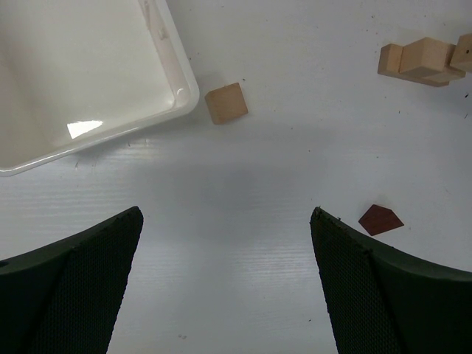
Q1. To end up at the maroon block near 379,220, should the white tray near 96,70 be nudged left or right?
A. right
B. left
A1. A

Q2. Keeping the white tray near 96,70 where it is, which way must the tan cube near 225,101 be moved to reach it, right or left?
A. right
B. left
A2. B

Q3. Which way, up or down in the image, would the white tray near 96,70 have to slide to end up at the maroon block near 379,220?
A. up
B. down
A3. B

